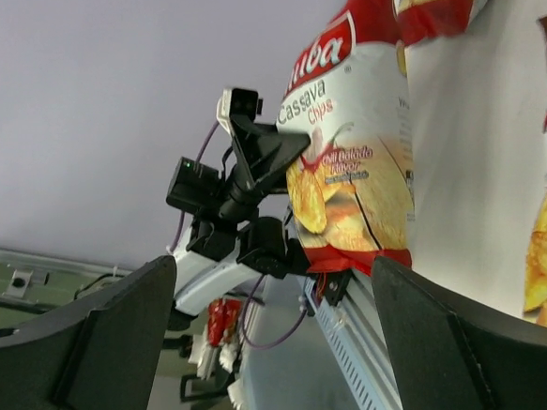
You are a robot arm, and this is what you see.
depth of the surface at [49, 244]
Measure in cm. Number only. 85.0
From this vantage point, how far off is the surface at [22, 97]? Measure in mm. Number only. 749
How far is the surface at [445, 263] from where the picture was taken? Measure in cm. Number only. 36.0
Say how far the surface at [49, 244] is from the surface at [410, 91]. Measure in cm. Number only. 82.8
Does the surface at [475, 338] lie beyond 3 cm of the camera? Yes
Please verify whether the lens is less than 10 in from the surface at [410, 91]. No
